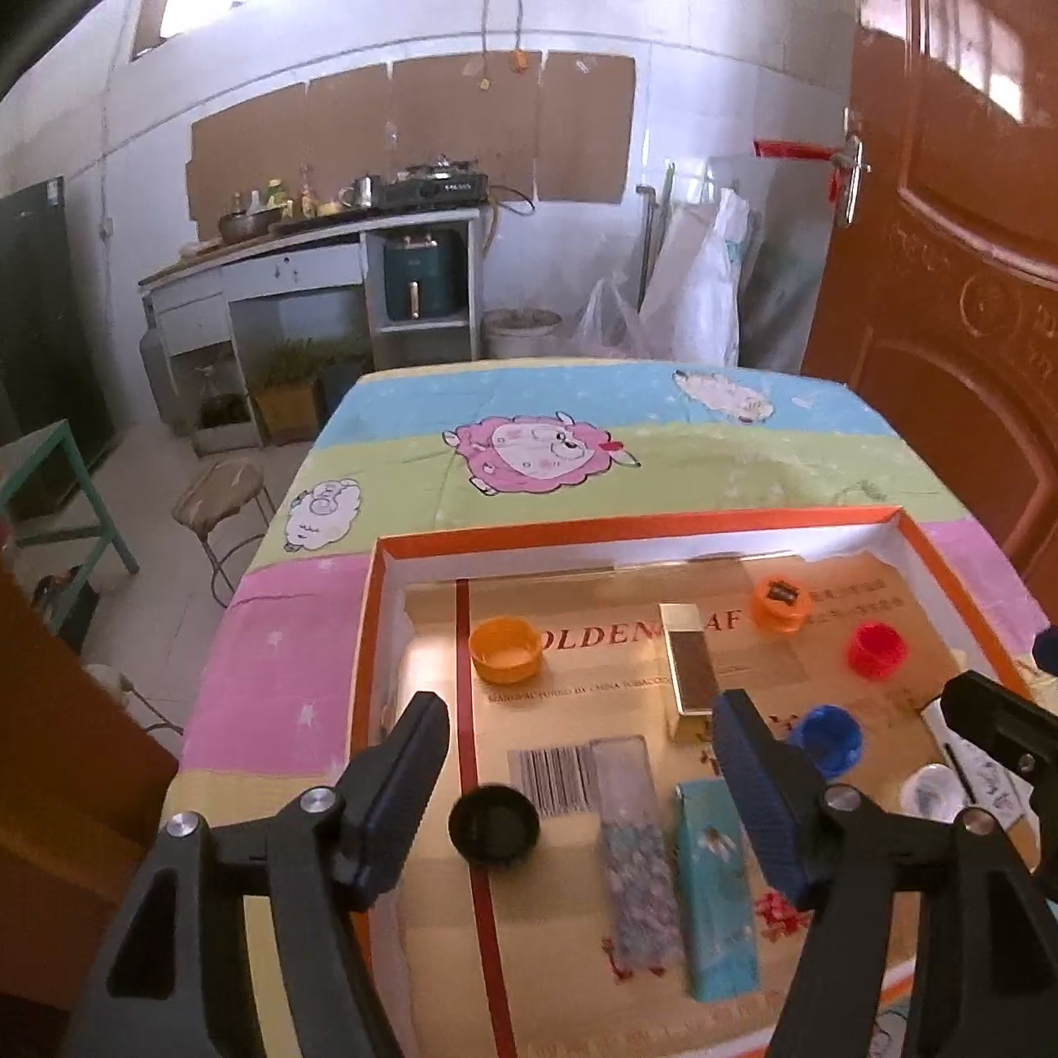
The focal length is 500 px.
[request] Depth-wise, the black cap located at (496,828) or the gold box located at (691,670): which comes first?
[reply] The black cap
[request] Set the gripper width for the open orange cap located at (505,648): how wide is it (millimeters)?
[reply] About 31 mm
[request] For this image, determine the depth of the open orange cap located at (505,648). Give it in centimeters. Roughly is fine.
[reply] About 21 cm
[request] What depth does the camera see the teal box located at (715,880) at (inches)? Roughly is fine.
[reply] About 5 in
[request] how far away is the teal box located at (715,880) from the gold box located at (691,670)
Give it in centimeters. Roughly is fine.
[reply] About 8 cm
